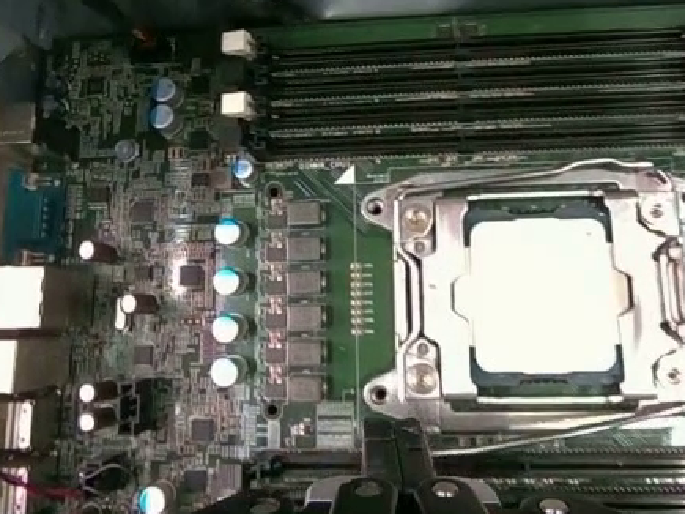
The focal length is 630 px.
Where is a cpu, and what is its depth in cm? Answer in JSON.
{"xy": [547, 286], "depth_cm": 17.6}
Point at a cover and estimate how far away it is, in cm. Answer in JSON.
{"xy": [424, 290], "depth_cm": 18.2}
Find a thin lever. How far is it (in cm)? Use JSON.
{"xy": [566, 432], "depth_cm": 17.4}
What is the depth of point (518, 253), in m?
0.179
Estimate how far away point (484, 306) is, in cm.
17.8
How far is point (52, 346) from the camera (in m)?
0.185
